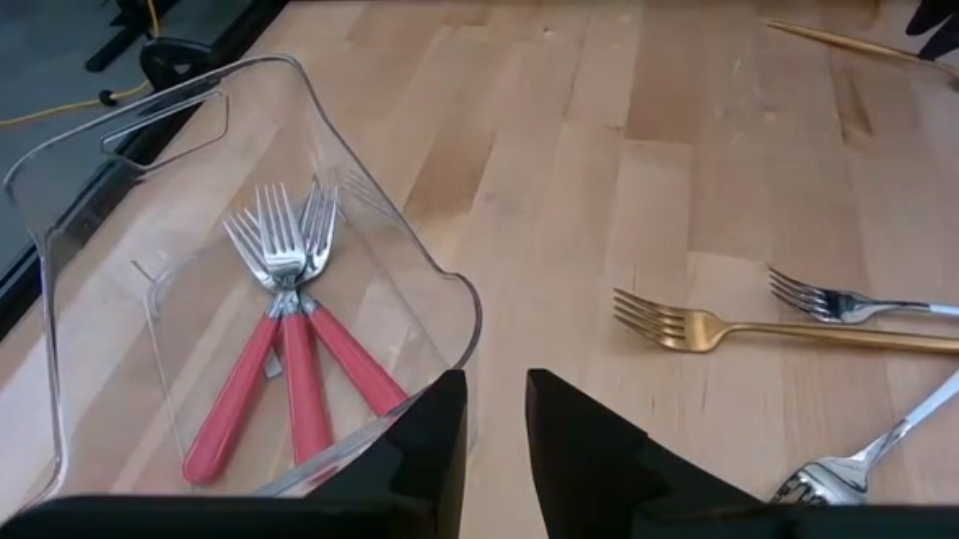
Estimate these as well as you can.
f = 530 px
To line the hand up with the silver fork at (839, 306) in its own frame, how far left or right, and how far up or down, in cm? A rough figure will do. 20cm to the right, 4cm down.
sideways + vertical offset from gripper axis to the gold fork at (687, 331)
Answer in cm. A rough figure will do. 12cm to the right, 6cm down.
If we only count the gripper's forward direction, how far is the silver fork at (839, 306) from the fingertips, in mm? 165mm.
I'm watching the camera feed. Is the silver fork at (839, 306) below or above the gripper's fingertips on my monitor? Above.
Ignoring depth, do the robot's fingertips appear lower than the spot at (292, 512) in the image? No.
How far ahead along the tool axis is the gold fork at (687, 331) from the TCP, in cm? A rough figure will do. 16cm.
